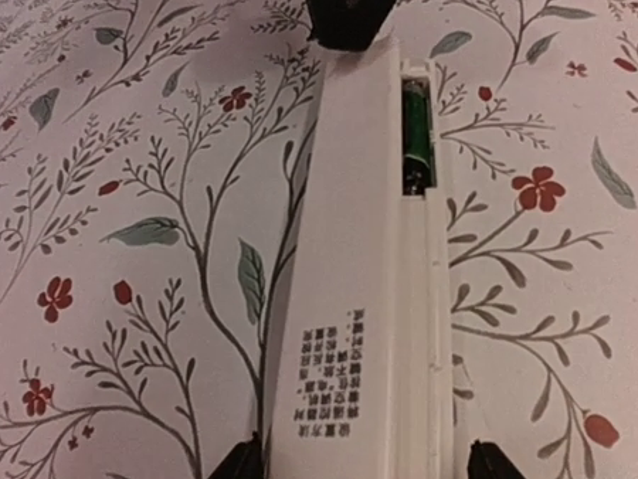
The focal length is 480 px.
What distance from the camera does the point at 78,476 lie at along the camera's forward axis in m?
0.120

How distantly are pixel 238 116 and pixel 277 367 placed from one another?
4.03 inches

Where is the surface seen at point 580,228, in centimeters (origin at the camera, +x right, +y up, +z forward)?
(8.0, 0.3, 13.4)

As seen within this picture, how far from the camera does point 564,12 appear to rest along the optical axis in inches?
7.63

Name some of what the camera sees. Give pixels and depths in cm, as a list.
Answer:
- long white plastic remote control (357, 354): 9.4 cm

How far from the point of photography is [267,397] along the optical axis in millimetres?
125

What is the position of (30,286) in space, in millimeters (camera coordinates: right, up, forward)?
(-108, -18, 159)

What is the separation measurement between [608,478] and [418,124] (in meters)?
0.111

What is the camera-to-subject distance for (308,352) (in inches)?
3.97

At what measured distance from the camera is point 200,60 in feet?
0.698

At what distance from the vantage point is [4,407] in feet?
0.442

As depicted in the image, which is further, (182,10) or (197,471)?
(182,10)

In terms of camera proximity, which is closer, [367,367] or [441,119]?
[367,367]

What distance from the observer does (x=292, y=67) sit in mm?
197

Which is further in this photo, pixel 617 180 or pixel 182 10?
pixel 182 10

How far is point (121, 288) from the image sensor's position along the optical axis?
15.2 centimetres

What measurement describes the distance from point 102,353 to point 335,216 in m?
0.086
